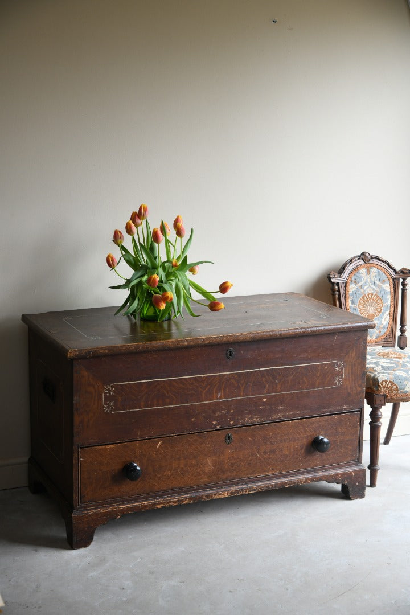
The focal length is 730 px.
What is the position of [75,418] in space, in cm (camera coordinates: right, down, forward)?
(-44, 38, 246)

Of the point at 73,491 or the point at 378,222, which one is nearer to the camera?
the point at 73,491

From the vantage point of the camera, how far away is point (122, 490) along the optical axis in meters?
2.58

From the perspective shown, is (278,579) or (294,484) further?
(294,484)

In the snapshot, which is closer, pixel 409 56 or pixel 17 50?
pixel 17 50

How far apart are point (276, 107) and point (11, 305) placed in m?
1.42

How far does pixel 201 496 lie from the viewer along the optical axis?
268 cm

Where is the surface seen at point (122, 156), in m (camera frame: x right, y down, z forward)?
(-0.34, -0.62, 2.98)

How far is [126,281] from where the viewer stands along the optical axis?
2.71 metres

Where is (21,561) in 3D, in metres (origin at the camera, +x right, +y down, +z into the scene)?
(-0.62, 0.85, 2.45)

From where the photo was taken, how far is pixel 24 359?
298cm

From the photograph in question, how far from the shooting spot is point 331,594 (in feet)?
7.47

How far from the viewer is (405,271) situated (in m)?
3.42

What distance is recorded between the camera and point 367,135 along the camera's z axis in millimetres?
3373

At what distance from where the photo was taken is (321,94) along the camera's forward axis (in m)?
3.26

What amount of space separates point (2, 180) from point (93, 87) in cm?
52

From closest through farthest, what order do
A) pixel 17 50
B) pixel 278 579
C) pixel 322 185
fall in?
pixel 278 579, pixel 17 50, pixel 322 185

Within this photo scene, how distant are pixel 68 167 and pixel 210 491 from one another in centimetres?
138

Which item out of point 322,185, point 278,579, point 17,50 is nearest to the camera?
point 278,579

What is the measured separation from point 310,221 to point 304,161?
273mm

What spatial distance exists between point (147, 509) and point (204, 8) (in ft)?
6.65

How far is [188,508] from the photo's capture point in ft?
9.36

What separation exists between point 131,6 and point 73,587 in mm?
2173
